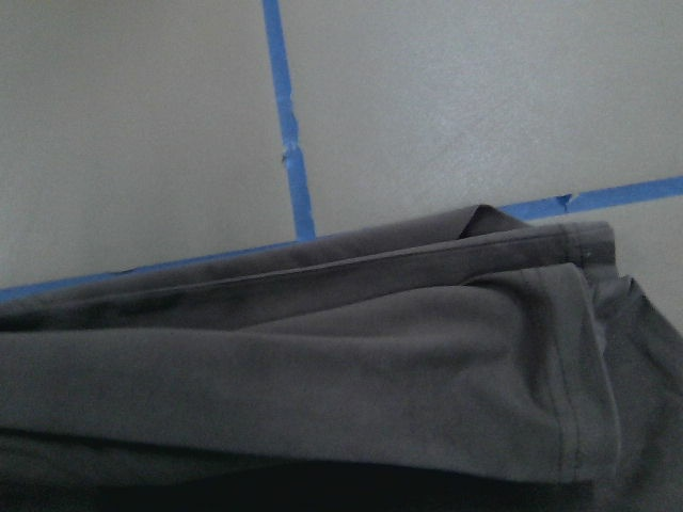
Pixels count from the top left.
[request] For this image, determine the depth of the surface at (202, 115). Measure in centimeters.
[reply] 28.2
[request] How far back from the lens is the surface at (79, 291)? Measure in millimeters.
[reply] 241
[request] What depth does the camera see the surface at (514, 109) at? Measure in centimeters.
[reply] 26.7
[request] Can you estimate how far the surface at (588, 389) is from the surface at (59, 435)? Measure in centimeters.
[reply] 21.3
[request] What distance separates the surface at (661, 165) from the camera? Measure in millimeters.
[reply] 249
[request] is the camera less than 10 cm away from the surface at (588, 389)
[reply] no
